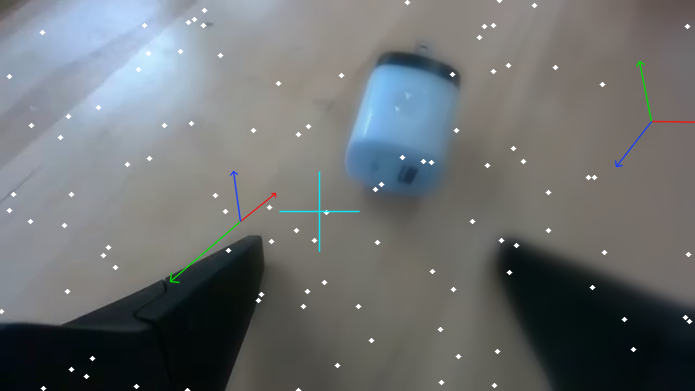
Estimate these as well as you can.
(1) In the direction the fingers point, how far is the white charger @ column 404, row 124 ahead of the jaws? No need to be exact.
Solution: 0.01 m
